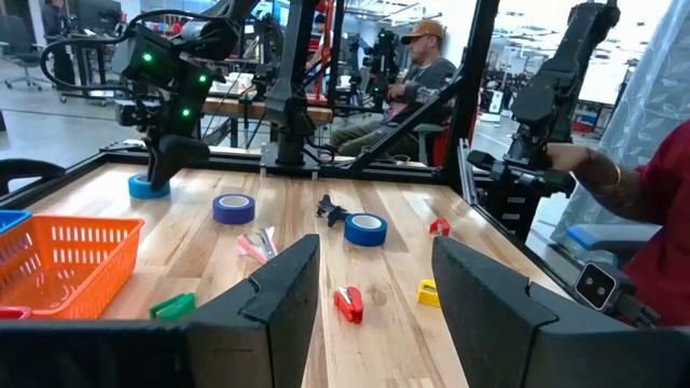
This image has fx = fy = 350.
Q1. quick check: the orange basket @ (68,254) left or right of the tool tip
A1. left

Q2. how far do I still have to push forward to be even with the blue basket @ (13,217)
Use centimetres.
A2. 22.1 centimeters

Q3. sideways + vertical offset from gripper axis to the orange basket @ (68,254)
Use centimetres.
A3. left by 31.3 centimeters, down by 13.1 centimeters

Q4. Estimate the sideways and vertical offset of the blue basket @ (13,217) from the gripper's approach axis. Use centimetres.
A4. left by 34.6 centimeters, down by 8.1 centimeters

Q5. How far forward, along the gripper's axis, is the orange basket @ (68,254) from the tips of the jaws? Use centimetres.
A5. 23.2 centimeters

